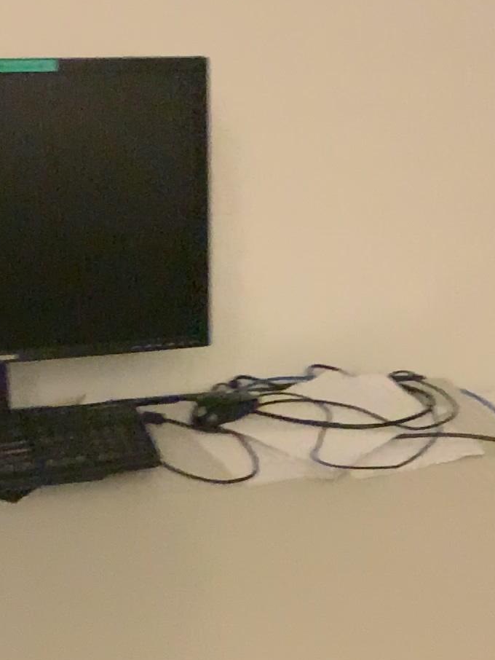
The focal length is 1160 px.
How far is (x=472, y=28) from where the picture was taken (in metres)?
1.80

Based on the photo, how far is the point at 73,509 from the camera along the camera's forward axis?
1.42m

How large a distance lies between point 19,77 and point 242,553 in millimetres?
618

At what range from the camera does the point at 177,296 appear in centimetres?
151

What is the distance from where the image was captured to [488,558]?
52.9 inches

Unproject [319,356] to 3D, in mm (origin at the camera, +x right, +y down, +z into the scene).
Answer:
(117, 44, 1908)

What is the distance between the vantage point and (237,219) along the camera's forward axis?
5.88 feet

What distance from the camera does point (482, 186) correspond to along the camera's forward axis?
1.90 metres

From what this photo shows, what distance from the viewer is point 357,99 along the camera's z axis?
5.84 ft

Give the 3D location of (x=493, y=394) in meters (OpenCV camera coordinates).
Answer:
(0.43, 0.11, 2.04)

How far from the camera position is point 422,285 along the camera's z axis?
75.8 inches

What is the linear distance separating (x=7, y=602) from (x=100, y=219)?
498mm

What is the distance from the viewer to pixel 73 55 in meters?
1.60

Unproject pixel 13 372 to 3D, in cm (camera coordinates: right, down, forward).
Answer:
(-36, 6, 176)
